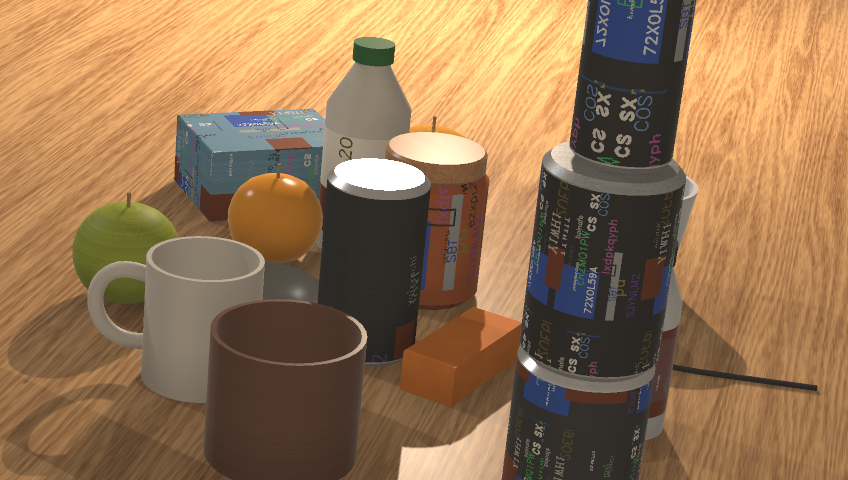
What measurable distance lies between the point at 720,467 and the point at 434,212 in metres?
0.272

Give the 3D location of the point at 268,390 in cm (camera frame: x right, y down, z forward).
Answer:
(-8.6, 8.3, 104.5)

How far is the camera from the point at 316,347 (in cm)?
112.6

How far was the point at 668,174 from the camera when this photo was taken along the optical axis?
0.958m

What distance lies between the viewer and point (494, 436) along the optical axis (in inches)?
45.38

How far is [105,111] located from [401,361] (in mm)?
523

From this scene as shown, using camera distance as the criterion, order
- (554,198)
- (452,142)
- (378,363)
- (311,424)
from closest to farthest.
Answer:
1. (554,198)
2. (311,424)
3. (378,363)
4. (452,142)

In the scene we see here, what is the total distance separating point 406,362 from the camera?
1.191 m

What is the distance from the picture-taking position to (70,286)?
1299 mm

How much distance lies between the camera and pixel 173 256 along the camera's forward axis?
3.890ft

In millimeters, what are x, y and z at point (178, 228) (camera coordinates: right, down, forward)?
(-183, -9, 1415)

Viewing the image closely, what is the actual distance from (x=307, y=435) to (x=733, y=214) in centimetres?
60.5

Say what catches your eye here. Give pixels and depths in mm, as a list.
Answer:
- block (460,356): 1190 mm
- box (244,153): 1422 mm

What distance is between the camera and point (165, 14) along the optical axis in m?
1.951

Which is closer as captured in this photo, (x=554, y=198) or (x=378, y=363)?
(x=554, y=198)

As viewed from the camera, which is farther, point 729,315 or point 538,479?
point 729,315

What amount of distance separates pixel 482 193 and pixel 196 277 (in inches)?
8.55

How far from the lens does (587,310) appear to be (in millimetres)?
963
